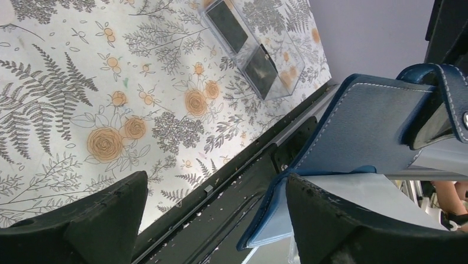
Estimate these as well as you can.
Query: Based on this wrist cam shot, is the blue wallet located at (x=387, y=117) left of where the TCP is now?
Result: No
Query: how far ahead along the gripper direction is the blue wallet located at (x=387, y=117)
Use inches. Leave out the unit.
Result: 0.6
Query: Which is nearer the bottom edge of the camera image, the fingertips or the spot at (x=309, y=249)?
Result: The spot at (x=309, y=249)
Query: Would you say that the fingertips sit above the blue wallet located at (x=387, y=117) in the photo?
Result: No
